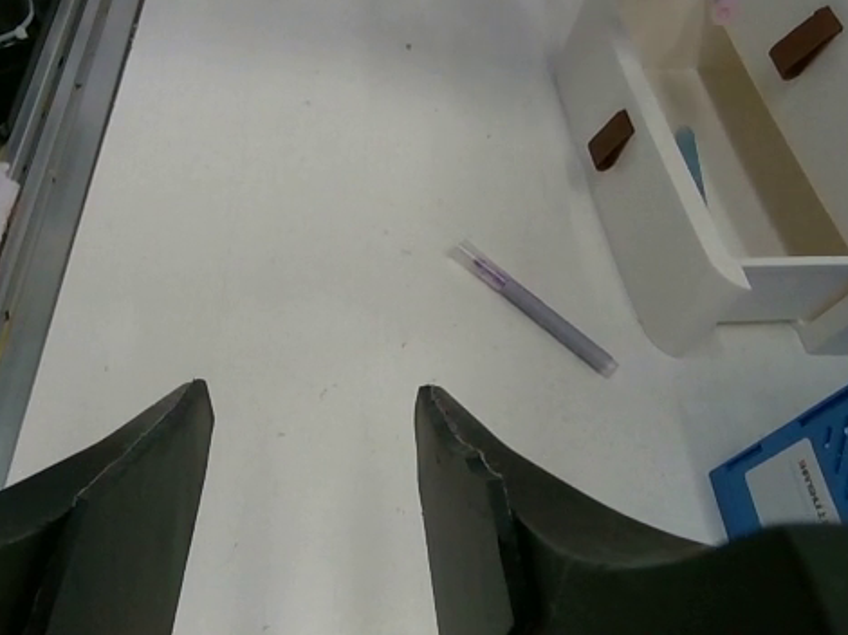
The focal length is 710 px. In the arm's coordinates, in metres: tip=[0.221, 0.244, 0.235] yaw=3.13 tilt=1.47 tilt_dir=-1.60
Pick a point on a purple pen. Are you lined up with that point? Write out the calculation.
Purple pen: pixel (468, 255)
Spot straight below the gripper: (268, 611)
Gap right in the picture ≈ 0.111 m
Gap up in the picture ≈ 0.211 m
Picture right, in the arm's axes = (cos(yaw), sin(yaw)) = (cos(3.13), sin(3.13)) = (-1.000, 0.012)
Picture up, in the arm's axes = (-sin(yaw), cos(yaw)) = (-0.012, -1.000)
Move = gap right * picture right + gap up * picture up = 0.111 * (-1.000, 0.012) + 0.211 * (-0.012, -1.000) = (-0.114, -0.210) m
Goal = tip + move = (0.221, 0.244) + (-0.114, -0.210) = (0.107, 0.034) m
Distance to move = sqrt((-0.114)^2 + (-0.210)^2) = 0.239 m
Lined up (within 0.02 m)? 0.239 >= 0.02, so no
